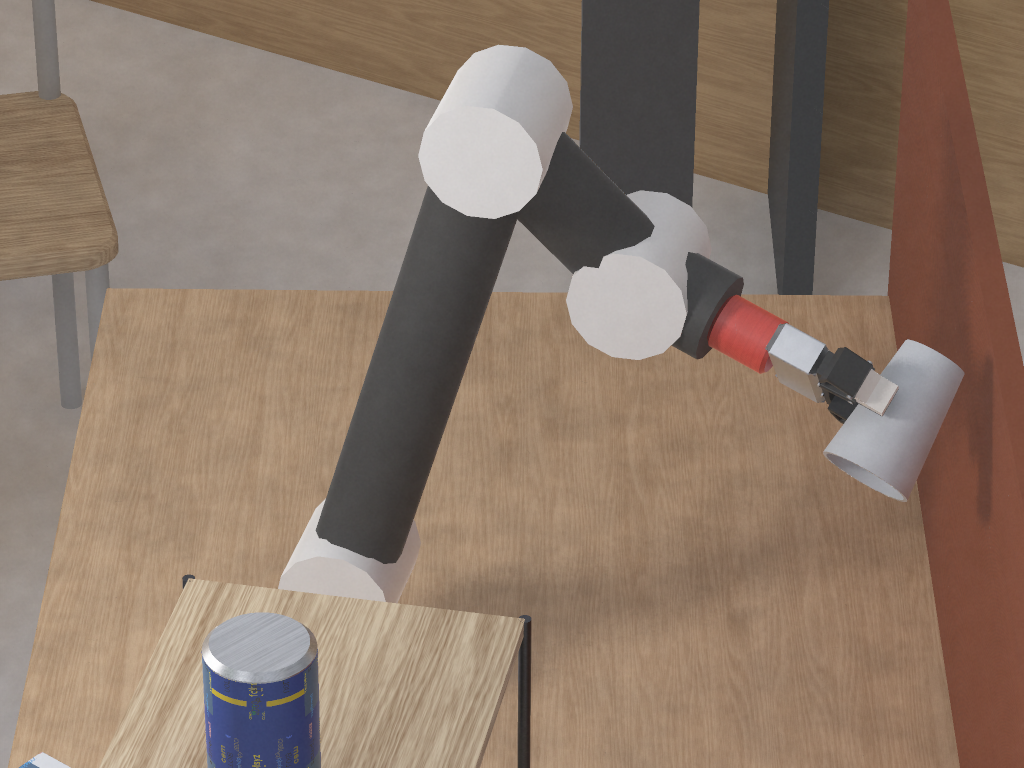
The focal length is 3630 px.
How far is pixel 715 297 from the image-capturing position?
2670 mm

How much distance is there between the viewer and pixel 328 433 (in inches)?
128.03

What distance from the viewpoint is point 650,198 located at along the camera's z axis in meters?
2.726

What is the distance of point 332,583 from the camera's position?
9.205 ft

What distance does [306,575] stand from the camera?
2807 mm

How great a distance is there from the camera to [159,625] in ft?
9.853

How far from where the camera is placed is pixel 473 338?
2706mm

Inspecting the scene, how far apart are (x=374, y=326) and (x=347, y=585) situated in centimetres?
64.1

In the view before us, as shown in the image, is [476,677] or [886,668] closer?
[476,677]

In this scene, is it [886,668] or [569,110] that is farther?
[886,668]

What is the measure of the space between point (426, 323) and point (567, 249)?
11.9 centimetres

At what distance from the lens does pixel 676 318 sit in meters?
2.673

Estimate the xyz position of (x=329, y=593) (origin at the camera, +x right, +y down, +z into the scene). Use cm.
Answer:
(-14.1, 16.2, 281.1)

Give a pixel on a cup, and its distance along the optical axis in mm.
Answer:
(903, 425), 2630 mm

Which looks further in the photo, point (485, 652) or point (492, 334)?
point (492, 334)

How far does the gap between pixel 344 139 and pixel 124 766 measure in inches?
130.70

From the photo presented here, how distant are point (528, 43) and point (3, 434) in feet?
3.646

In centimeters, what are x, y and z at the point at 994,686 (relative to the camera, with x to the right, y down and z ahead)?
(35.1, 22.0, 264.0)
